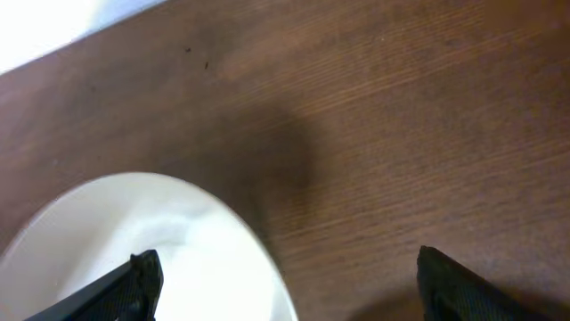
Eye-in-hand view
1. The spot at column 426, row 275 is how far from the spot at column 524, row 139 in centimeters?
14.1 centimeters
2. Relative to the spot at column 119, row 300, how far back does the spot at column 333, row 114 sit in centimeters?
12.4 centimeters
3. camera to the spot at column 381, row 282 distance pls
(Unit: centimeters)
17.1 centimeters
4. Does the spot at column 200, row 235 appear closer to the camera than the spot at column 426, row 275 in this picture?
No
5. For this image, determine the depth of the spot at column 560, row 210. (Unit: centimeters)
15.8 centimeters
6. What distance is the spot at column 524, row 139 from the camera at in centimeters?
16.9 centimeters
